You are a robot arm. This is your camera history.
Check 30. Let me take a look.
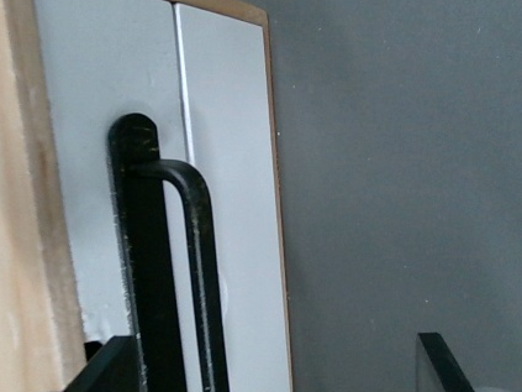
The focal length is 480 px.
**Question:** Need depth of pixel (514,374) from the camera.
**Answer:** 31.8cm

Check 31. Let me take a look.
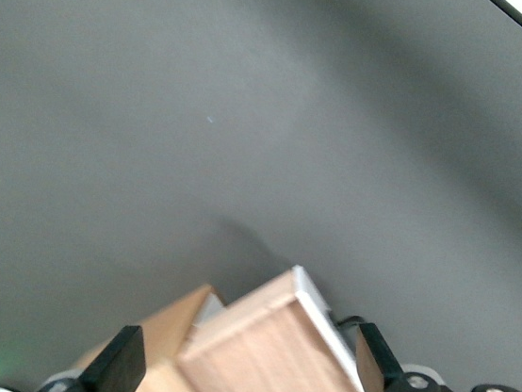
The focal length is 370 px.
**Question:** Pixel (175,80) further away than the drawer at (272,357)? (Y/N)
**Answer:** Y

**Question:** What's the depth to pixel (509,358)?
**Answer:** 55.1cm

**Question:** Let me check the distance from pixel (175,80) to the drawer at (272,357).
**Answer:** 40.1cm

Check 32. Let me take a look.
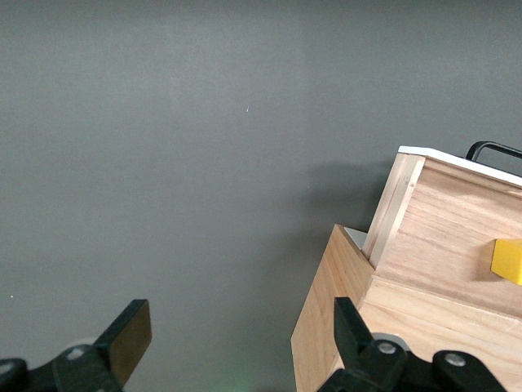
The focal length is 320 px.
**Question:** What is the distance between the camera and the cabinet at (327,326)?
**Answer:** 45.9cm

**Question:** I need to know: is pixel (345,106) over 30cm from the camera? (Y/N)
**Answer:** Y

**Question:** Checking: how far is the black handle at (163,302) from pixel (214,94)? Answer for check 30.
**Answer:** 11.7cm

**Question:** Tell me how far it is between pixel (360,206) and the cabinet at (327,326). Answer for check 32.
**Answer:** 21.9cm

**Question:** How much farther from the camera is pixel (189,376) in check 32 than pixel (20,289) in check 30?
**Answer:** 47.9cm

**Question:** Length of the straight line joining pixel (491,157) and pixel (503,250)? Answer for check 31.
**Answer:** 14.2cm

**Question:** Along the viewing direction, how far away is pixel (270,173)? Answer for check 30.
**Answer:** 34.9cm

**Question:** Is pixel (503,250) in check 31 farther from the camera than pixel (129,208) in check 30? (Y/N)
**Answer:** Y

